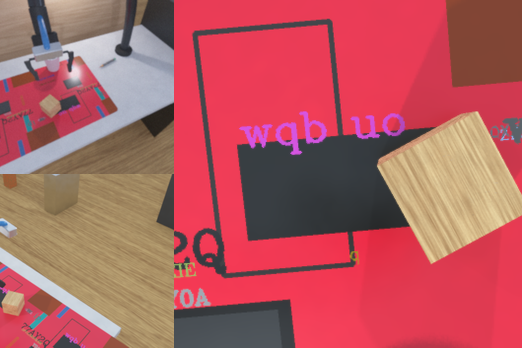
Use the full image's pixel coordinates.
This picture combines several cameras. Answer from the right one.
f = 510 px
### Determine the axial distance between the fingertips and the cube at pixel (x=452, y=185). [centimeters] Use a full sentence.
In the gripper's forward direction, the gap from the tips to the cube at pixel (x=452, y=185) measures 10.1 centimeters.

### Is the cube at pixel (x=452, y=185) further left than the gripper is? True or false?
false

